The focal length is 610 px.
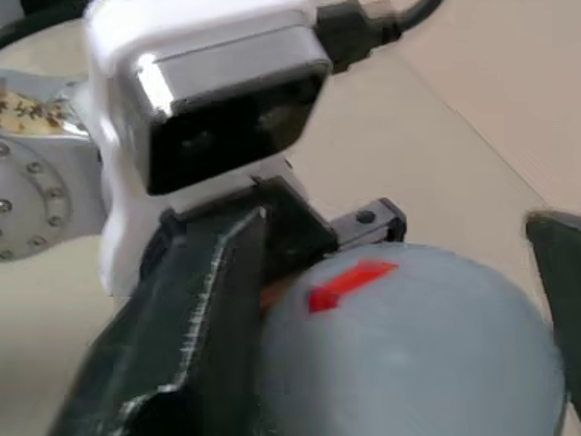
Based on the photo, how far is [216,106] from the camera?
0.116 meters

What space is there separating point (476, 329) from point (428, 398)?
0.60 inches

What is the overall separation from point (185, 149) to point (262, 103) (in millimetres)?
18

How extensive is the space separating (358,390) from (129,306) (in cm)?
3.4

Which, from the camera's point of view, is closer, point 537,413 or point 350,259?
point 537,413

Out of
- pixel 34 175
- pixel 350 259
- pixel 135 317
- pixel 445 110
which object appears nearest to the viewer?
pixel 135 317

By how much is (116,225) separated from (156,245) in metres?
0.016

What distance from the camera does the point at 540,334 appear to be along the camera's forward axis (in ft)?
0.309

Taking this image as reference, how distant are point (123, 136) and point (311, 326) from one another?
66mm

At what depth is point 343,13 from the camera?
0.484ft

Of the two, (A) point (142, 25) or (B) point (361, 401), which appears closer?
(B) point (361, 401)

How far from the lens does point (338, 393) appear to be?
0.086 meters

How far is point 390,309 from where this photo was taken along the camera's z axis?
95mm

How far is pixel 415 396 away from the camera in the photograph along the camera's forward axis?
83 millimetres

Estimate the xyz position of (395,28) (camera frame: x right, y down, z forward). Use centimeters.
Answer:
(2.7, -5.0, 15.5)

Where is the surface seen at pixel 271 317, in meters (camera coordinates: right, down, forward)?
(-0.003, 0.017, 0.109)

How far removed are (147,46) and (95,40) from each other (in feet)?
0.038

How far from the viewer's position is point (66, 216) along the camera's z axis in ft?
0.670

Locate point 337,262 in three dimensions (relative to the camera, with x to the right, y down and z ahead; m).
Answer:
(0.009, 0.008, 0.115)

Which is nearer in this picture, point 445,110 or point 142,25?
point 142,25

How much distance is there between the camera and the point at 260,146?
0.139m

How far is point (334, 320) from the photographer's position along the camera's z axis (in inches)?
3.76

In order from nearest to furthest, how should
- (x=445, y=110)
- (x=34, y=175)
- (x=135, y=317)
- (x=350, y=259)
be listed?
(x=135, y=317) → (x=350, y=259) → (x=34, y=175) → (x=445, y=110)
